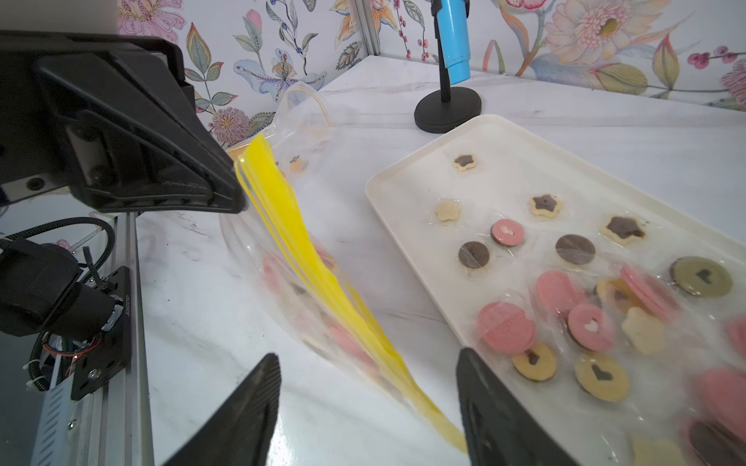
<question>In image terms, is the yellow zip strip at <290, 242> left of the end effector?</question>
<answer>Yes.</answer>
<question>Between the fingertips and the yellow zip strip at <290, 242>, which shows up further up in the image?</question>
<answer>The yellow zip strip at <290, 242>.</answer>
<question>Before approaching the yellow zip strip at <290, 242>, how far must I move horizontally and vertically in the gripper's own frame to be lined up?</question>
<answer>Left by 2.8 centimetres, up by 3.9 centimetres.</answer>
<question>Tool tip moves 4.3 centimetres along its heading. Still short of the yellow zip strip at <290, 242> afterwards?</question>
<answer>No.</answer>
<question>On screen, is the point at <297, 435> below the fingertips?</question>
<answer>Yes.</answer>
